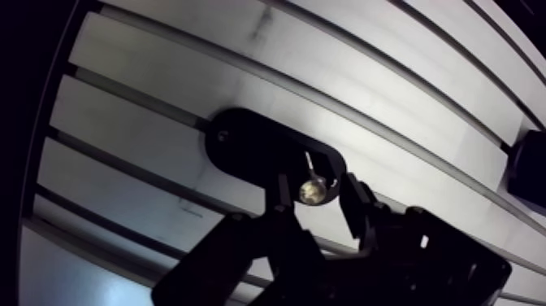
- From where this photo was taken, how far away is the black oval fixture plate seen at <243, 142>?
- 0.203 metres, roughly.
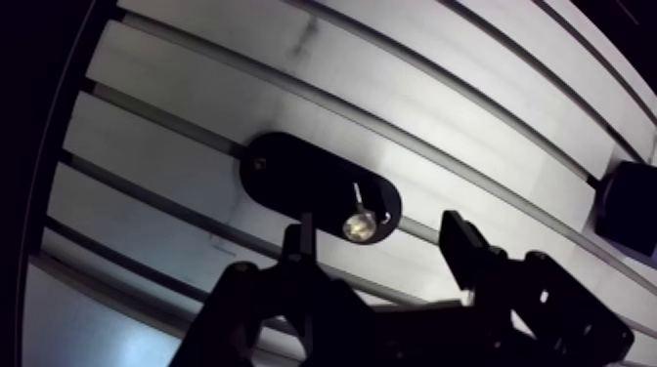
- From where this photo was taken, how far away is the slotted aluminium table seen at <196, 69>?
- 0.210 metres, roughly.
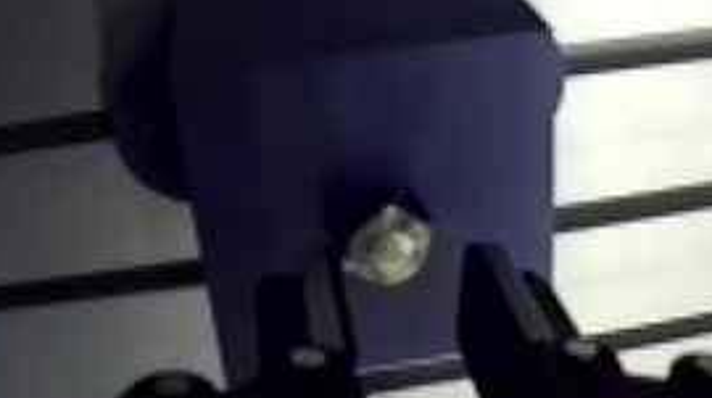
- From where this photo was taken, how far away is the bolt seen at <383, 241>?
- 0.199 metres, roughly.
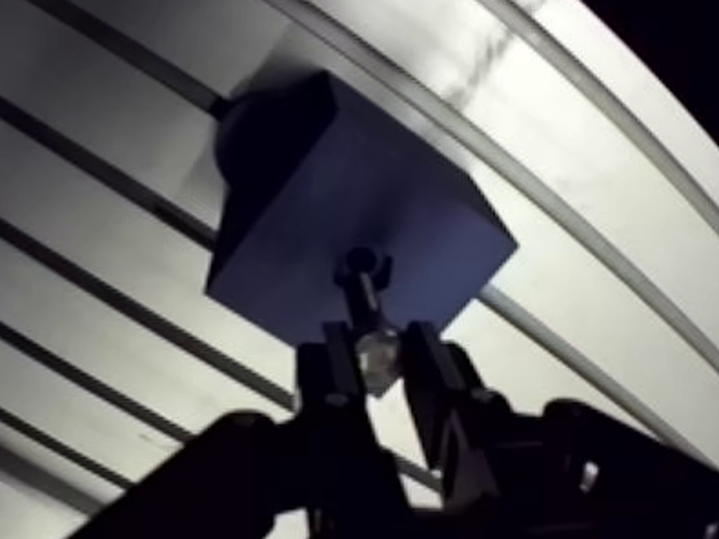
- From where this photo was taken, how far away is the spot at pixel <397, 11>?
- 0.256 metres, roughly.
